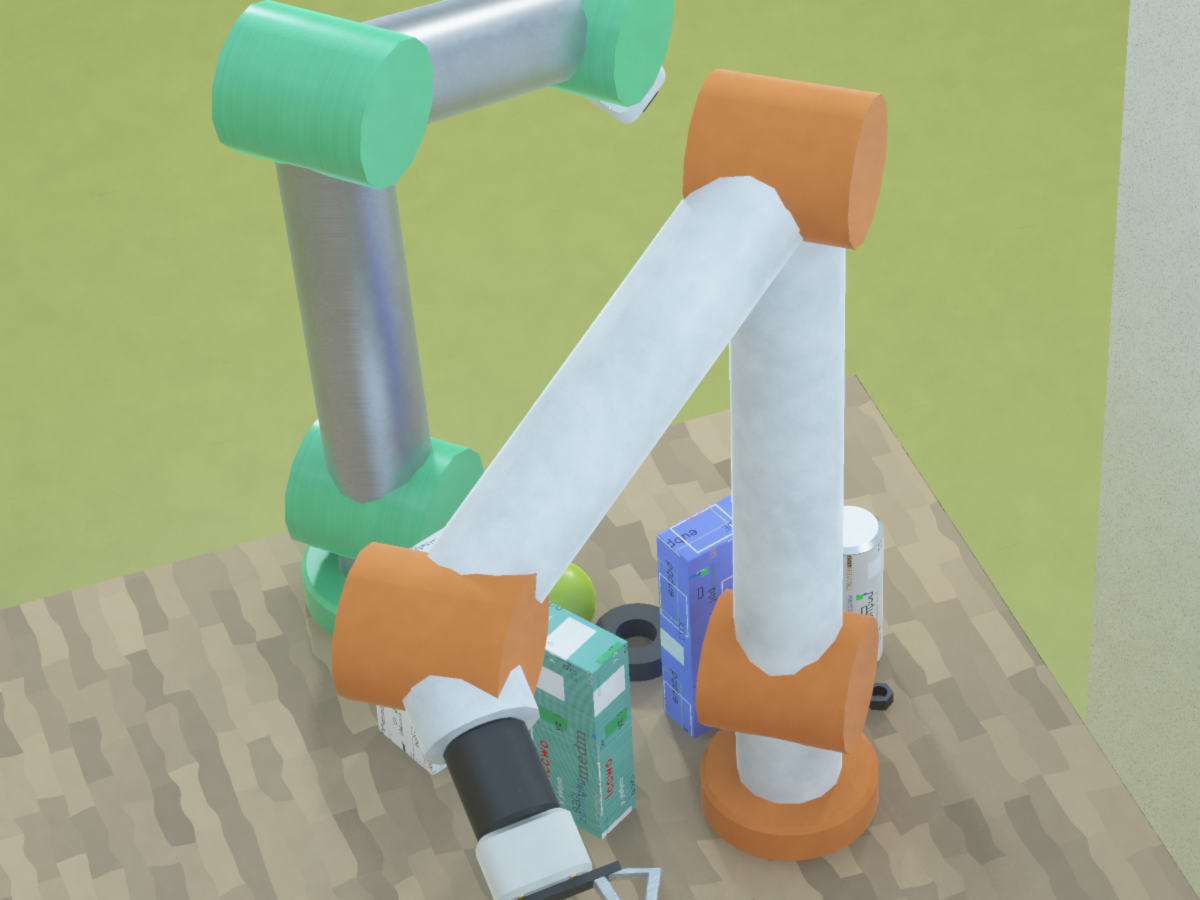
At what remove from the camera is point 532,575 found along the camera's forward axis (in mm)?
2382

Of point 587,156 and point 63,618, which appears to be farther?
point 587,156

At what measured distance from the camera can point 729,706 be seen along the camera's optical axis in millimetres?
2736

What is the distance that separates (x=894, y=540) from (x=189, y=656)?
0.565 metres

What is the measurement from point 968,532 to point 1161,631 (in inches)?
35.46

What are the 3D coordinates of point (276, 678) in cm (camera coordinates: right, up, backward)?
(-25.0, -17.7, -297.2)

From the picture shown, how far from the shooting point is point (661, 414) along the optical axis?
7.926ft

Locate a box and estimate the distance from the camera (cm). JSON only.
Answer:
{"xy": [586, 722], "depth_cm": 275.6}

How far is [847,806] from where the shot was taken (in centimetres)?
279.9

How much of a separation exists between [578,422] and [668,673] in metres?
0.534

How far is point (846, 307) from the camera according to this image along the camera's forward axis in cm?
457.0

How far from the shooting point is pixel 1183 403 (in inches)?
125.60

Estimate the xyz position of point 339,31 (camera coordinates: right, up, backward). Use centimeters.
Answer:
(-18.0, 28.9, -265.4)

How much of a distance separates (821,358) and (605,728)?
374 millimetres

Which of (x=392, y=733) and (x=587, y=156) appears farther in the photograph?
(x=587, y=156)

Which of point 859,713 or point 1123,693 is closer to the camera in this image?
point 859,713

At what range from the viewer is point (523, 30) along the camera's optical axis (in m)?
2.826

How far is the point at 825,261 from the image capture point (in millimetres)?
2489
